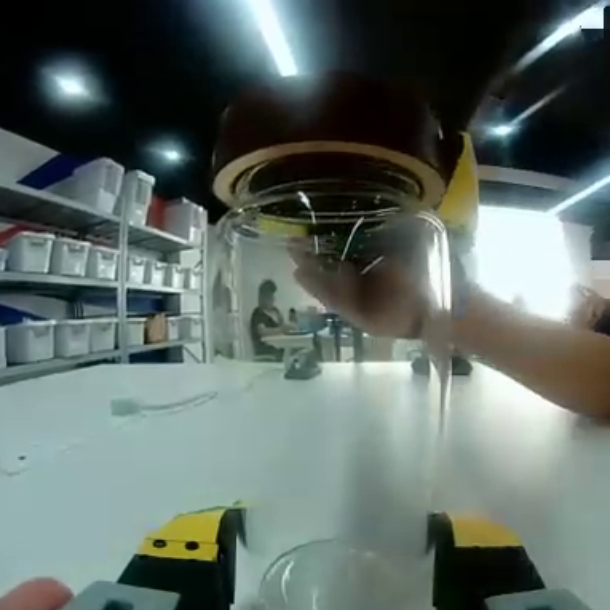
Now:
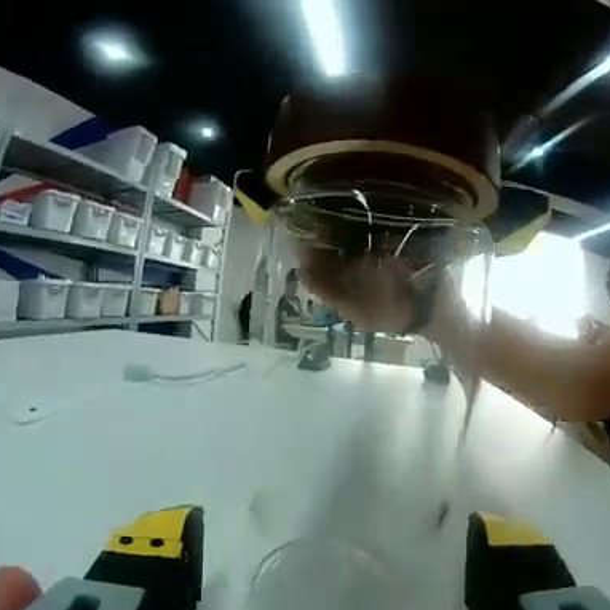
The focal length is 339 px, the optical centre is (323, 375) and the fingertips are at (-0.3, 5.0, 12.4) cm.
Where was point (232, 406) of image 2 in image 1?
[221, 429]
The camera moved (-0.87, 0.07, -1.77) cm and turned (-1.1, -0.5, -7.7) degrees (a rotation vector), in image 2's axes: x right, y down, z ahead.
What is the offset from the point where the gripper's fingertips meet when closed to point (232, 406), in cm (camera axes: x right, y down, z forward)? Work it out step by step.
Same point in image 1: (221, 429)
Lens distortion: too large to triangulate
Depth ≈ 37.4 cm
Right of the camera ≈ -10.4 cm
Down from the camera ≈ 3.5 cm
Offset = (right, down, depth) - fingertips = (-10.4, 3.5, 37.4) - (-0.3, 5.0, 12.4) = (-10.1, -1.5, 25.0) cm
Between the fingers? no
